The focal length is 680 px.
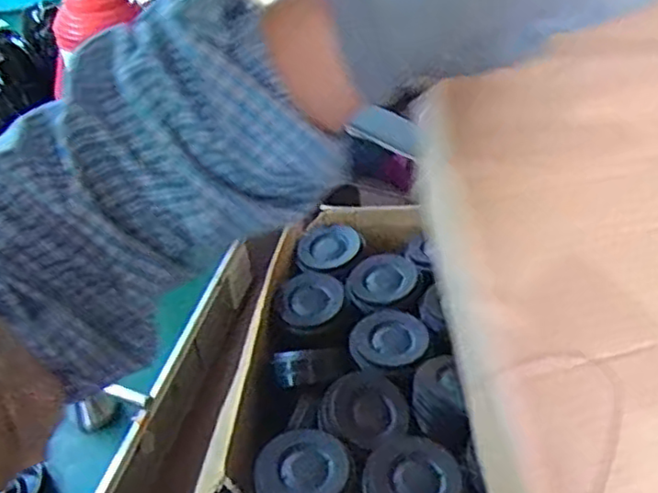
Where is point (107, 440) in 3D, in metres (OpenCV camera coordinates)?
(-0.281, 0.245, 0.862)

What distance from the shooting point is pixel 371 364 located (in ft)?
3.29

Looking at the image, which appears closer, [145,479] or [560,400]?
[560,400]

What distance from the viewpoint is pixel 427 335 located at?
1.01 m

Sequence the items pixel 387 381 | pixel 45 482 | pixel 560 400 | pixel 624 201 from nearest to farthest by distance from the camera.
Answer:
pixel 560 400
pixel 624 201
pixel 45 482
pixel 387 381

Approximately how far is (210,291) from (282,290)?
132mm

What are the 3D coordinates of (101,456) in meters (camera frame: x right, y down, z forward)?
(-0.285, 0.264, 0.855)

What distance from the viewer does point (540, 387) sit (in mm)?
402

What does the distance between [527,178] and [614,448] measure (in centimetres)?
20.5

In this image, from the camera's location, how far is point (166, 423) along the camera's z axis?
0.96 m

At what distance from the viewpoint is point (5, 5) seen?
79.41 inches

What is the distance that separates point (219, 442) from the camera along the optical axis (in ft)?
2.83

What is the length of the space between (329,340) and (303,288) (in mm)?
112

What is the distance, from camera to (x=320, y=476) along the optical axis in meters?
0.84

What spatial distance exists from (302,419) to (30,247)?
2.274ft

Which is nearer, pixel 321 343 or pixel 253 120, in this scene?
pixel 253 120

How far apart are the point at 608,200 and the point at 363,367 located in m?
0.50

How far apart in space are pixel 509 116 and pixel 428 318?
25.36 inches

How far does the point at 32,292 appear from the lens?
284 mm

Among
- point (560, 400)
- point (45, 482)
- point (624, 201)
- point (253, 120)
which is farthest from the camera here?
point (45, 482)

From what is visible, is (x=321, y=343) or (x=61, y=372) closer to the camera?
(x=61, y=372)

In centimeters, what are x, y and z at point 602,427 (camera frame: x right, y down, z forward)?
(16.6, 10.9, 41.3)

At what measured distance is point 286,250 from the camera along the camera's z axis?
1.18m
